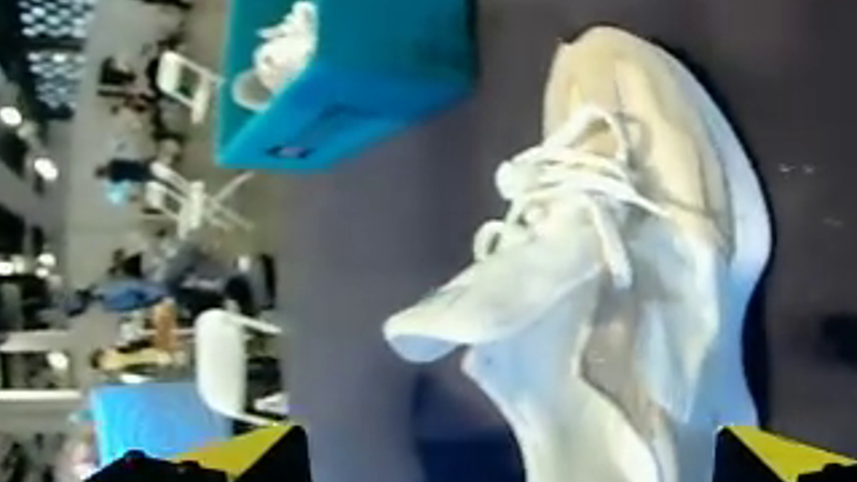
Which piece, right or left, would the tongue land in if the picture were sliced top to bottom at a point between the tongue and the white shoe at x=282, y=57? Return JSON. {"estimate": "right"}
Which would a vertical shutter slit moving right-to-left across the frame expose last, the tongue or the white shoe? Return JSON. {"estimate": "the white shoe"}
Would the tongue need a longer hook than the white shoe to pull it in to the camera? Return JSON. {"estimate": "no"}
